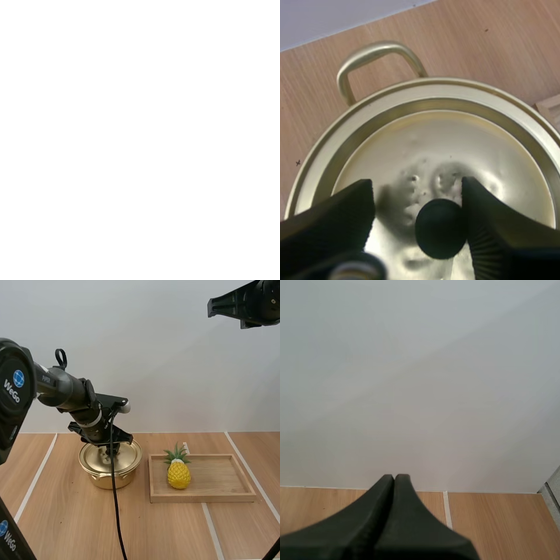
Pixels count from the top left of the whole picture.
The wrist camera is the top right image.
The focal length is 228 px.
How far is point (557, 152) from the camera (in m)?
0.135
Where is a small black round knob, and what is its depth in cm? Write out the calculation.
Position in the image: (440, 229)
Edge pixels: (441, 199), (441, 259)
Size in the image = 259 - 199 = 60 px
Physical size ≈ 2.9 cm
Depth = focal length * physical size / size in the image = 228 * 2.9 / 60 = 11.0 cm
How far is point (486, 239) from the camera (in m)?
0.078
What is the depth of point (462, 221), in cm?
11.2
